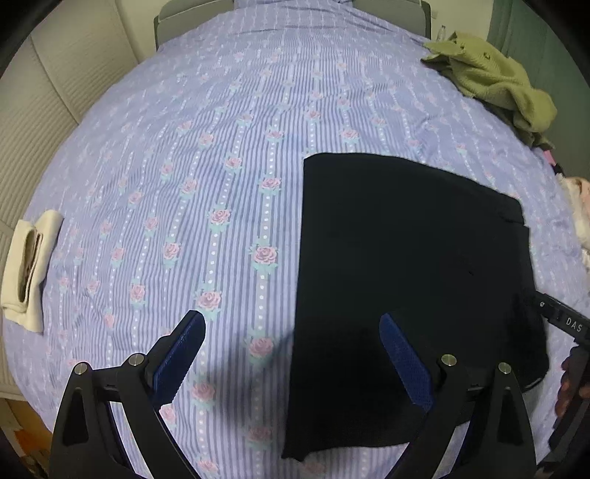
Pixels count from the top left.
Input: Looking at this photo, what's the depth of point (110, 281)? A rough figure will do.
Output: Close to 21 cm.
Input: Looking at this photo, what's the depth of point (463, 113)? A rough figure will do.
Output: Close to 31 cm.
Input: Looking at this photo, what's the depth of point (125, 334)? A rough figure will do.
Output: Close to 19 cm.
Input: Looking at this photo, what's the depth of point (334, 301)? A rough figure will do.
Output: Close to 17 cm.
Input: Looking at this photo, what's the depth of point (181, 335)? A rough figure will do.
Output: Close to 9 cm.
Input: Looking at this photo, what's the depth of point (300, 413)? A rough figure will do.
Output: Close to 14 cm.
